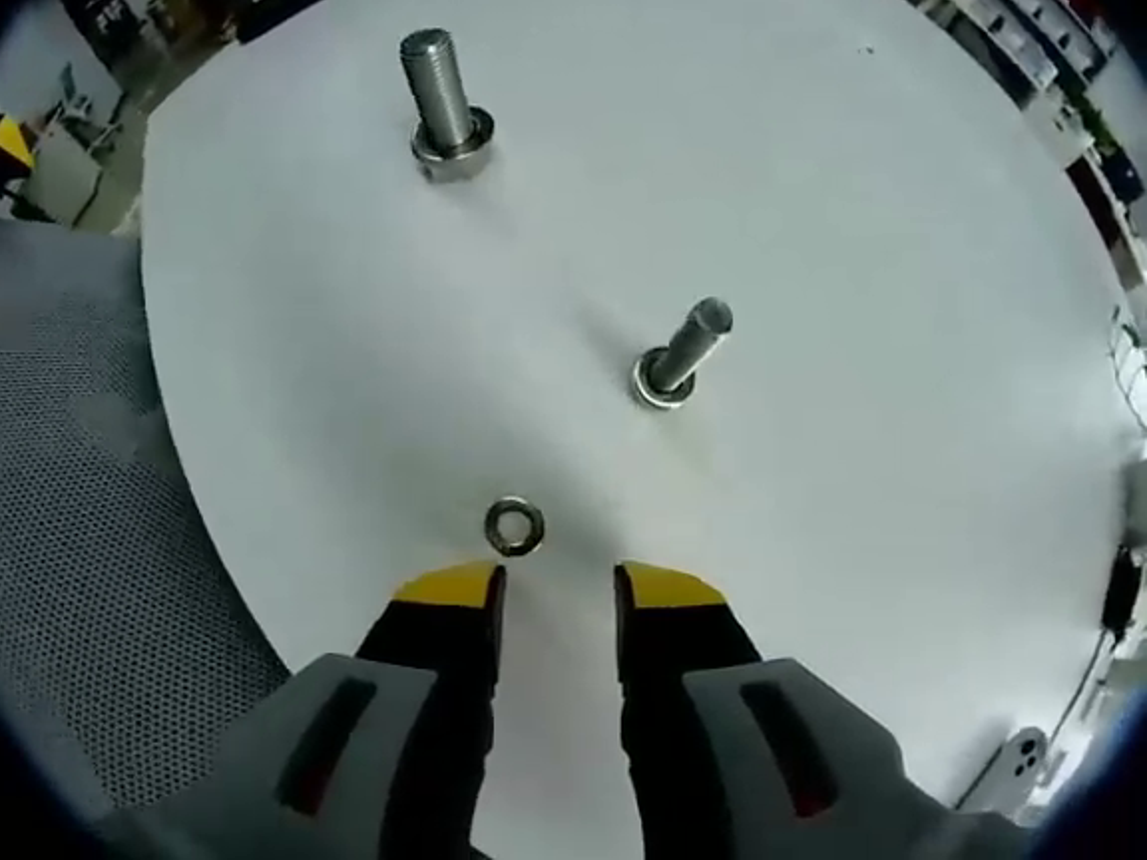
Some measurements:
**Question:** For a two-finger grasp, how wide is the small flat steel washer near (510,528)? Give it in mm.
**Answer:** approximately 20 millimetres

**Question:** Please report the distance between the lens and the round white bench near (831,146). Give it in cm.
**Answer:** approximately 17.4 centimetres

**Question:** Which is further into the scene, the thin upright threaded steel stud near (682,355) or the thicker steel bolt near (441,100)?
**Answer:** the thicker steel bolt

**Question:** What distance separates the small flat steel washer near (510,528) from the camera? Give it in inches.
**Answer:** approximately 5.3 inches

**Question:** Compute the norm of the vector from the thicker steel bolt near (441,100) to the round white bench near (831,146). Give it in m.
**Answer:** approximately 0.215 metres

